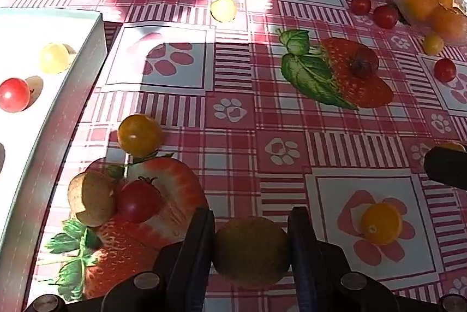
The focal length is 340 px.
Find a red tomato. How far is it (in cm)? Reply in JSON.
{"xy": [138, 200], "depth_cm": 14.2}
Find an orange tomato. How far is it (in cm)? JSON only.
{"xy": [138, 133], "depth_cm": 16.2}
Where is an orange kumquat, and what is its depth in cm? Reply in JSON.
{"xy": [381, 223], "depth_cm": 15.8}
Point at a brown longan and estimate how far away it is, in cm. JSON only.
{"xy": [252, 257], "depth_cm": 10.2}
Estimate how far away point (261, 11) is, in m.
0.268
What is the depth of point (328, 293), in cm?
7.1
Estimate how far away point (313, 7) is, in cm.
28.7
